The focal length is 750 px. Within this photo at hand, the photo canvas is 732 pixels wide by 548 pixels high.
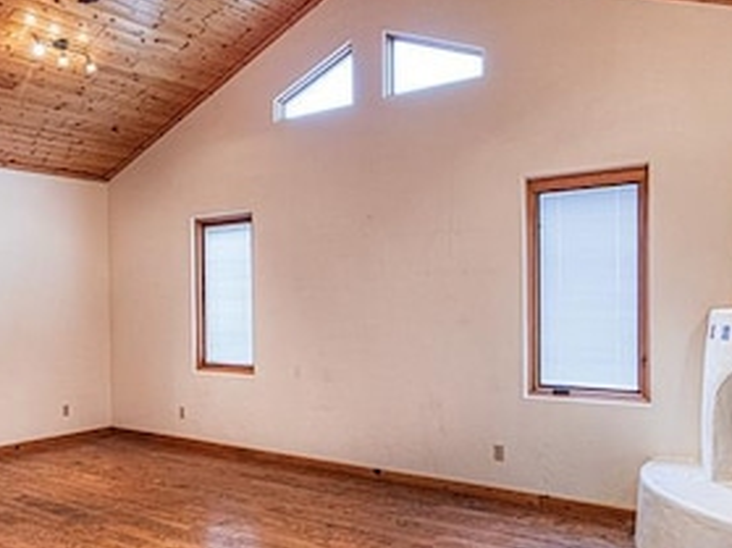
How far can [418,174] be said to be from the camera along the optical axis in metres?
5.93

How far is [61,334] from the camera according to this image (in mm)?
7256

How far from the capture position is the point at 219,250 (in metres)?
7.19

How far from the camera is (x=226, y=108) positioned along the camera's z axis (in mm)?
6957

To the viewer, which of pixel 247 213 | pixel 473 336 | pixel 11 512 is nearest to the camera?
pixel 11 512

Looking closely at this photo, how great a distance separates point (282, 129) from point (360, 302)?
1.72 m

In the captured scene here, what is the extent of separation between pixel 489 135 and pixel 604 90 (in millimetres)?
778

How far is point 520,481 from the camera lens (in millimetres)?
5421

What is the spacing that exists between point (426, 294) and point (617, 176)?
1.51 metres

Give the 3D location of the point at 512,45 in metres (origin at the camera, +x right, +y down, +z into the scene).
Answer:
(0.95, -1.57, 5.56)

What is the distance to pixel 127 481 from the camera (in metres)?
5.71

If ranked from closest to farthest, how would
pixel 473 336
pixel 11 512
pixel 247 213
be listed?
1. pixel 11 512
2. pixel 473 336
3. pixel 247 213

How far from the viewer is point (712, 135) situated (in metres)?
4.97

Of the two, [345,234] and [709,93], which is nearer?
[709,93]

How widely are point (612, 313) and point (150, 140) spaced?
4627 millimetres

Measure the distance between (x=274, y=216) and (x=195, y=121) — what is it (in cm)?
138

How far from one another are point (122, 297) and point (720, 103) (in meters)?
5.56

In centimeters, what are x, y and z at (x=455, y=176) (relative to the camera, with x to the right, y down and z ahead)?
(60, -71, 579)

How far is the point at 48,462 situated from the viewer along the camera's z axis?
248 inches

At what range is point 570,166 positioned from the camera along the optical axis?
537cm

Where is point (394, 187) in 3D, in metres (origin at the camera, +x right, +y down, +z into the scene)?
(0.17, -0.67, 6.03)

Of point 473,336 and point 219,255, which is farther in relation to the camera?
point 219,255
